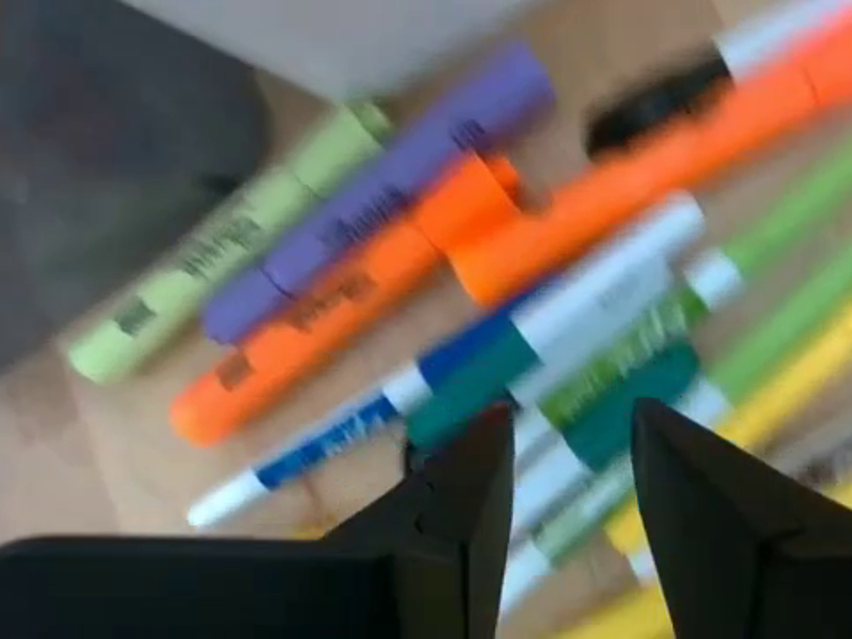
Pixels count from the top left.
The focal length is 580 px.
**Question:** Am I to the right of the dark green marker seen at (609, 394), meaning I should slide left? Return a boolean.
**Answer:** false

